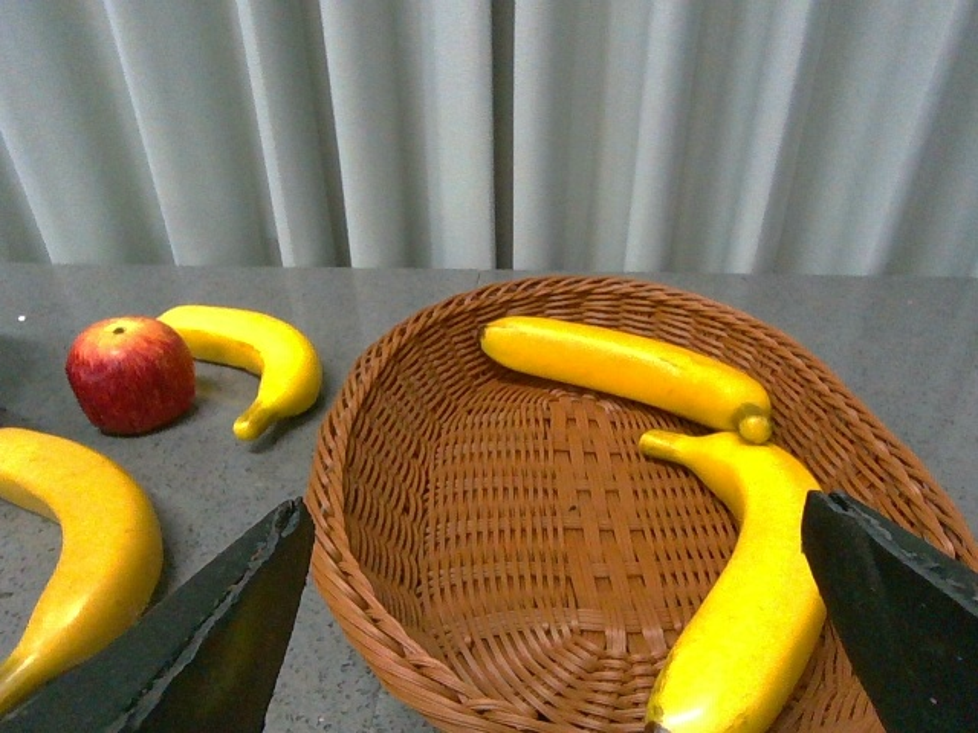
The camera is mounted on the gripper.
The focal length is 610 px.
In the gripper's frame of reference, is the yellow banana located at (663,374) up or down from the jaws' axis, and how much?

0.108m down.

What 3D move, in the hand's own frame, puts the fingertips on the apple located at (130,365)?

0.225m left, then 0.108m down, then 0.240m forward.

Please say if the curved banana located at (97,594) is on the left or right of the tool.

Left.

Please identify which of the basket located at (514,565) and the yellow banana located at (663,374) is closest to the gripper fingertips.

The basket.

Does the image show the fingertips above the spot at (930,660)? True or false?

True.

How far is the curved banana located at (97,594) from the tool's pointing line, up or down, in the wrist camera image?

0.123m down.

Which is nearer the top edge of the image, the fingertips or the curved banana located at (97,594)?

The fingertips.

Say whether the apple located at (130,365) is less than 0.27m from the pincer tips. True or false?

False.

